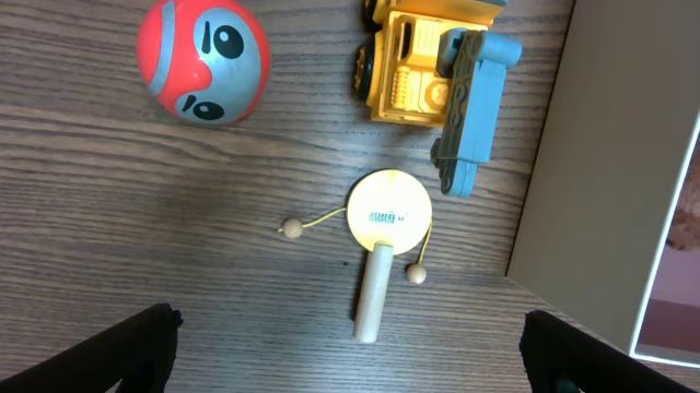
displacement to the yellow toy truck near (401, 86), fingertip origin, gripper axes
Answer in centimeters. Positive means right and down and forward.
(2.2, -4.8, 8.8)

